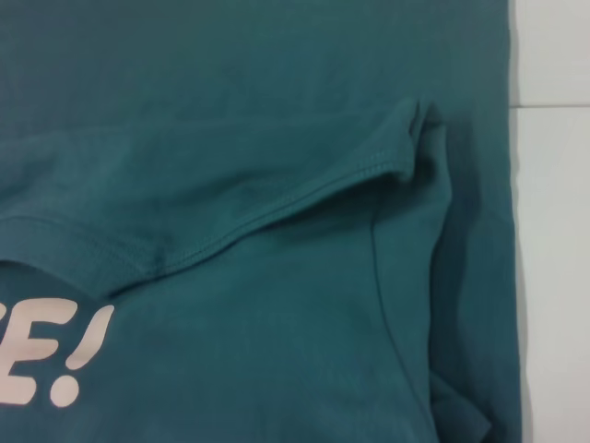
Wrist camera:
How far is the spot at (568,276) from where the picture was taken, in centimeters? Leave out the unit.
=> 23.3
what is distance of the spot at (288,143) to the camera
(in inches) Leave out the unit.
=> 11.4
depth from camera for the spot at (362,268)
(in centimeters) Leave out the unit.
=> 23.8
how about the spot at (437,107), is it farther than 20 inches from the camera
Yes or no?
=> No.
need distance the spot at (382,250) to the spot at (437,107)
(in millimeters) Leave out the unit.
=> 83
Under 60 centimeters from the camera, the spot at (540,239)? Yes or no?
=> Yes.
